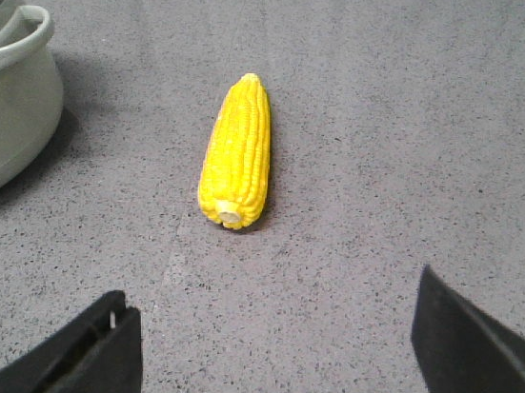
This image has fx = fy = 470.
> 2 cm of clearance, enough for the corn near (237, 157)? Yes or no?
No
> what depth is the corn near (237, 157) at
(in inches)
13.9
